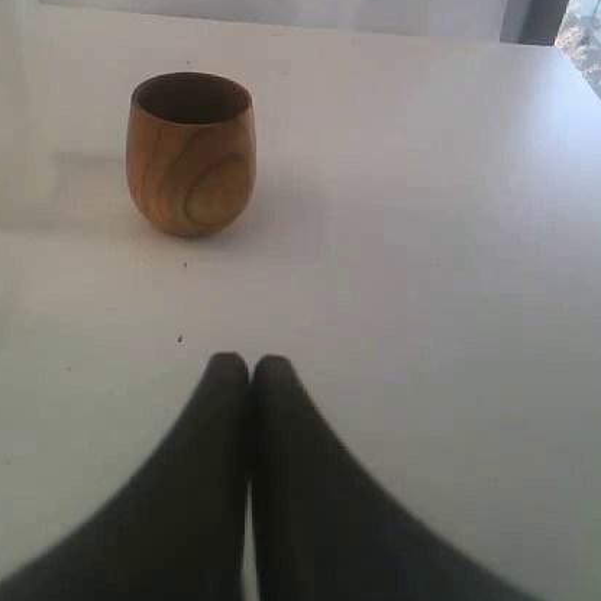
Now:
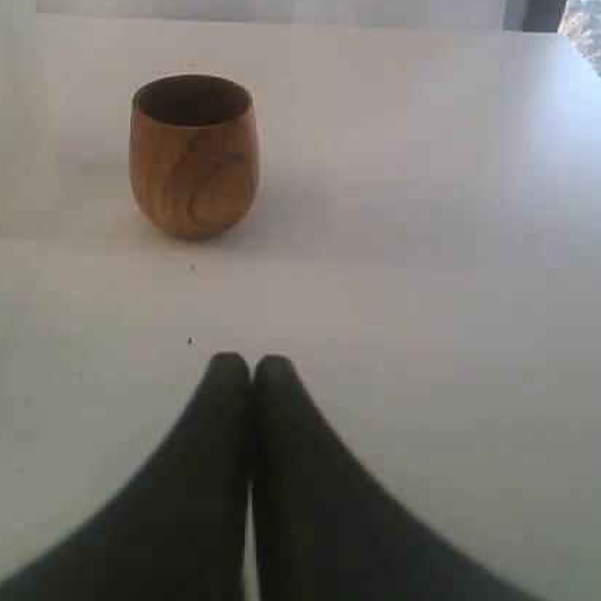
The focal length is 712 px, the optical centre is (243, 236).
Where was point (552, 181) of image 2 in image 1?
[545, 193]
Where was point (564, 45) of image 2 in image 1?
[559, 59]
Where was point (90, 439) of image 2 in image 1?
[79, 433]
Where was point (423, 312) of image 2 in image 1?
[415, 318]
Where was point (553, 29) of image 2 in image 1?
[549, 43]
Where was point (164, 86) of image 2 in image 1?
[163, 82]
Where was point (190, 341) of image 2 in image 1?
[180, 338]
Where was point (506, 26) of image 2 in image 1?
[503, 38]
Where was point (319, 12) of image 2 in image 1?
[319, 15]
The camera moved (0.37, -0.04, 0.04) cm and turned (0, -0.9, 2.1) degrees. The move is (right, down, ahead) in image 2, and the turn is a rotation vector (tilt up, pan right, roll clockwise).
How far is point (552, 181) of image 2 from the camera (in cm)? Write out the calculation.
Match in image 1: (545, 193)
Lens distortion: small
With the camera's turn undone = (545, 193) rotated by (0, 0.9, -2.1) degrees = (556, 181)
Parallax in x = 556 - 552 = 4 px, too small to triangulate
Depth ≈ 49.1 cm
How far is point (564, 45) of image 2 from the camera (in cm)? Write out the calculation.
Match in image 1: (559, 59)
Lens distortion: small
With the camera's turn undone = (559, 59) rotated by (0, 0.9, -2.1) degrees = (566, 46)
Parallax in x = 566 - 564 = 2 px, too small to triangulate
Depth ≈ 69.4 cm
